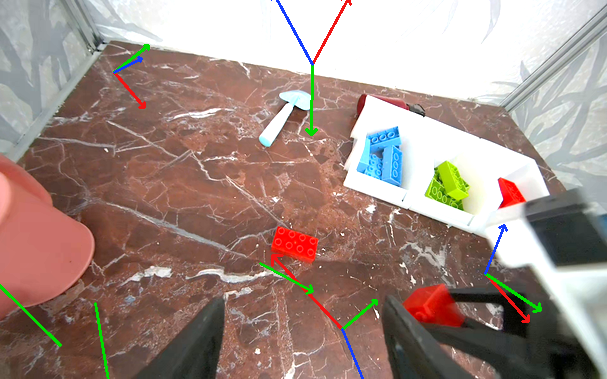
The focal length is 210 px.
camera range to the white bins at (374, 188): 14.4 inches
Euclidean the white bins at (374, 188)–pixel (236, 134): 10.8 inches
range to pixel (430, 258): 14.2 inches
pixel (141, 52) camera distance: 18.7 inches
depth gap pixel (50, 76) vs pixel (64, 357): 7.9 inches
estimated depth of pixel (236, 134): 16.2 inches
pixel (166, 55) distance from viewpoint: 19.2 inches
